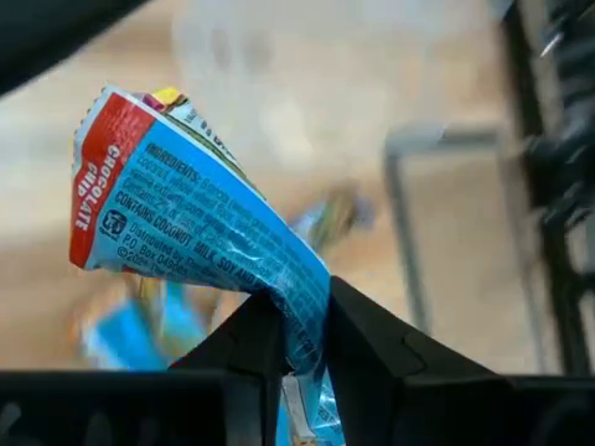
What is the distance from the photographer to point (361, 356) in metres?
0.073

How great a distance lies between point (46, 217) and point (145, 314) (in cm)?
7.7

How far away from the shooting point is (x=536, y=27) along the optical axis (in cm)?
75.1

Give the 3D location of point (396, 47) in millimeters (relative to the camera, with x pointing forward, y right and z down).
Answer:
(461, 110, -198)

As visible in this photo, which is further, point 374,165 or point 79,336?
point 374,165

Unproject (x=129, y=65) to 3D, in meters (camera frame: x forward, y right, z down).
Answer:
(0.254, -0.110, -0.103)

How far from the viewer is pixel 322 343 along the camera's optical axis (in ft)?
0.303

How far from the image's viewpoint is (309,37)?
1.210 ft

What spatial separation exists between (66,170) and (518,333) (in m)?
0.596

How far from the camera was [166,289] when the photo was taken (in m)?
0.241

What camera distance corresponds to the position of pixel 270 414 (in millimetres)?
64

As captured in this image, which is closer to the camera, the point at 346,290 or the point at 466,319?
the point at 346,290

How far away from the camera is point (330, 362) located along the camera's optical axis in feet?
0.307

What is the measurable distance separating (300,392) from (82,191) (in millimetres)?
67

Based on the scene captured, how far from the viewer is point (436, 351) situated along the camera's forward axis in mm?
67

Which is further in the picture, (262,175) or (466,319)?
(466,319)

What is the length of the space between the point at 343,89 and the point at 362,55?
5.5 cm
